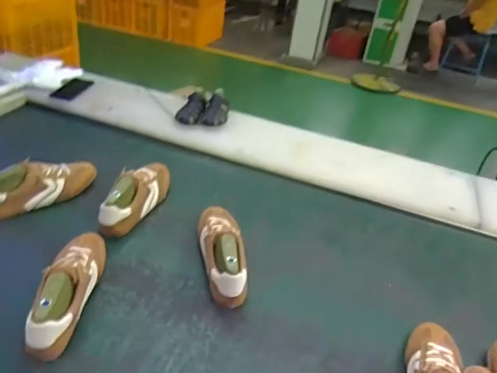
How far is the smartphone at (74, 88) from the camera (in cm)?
145.2
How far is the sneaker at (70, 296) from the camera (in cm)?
76.9
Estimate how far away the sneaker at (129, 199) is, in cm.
101.4
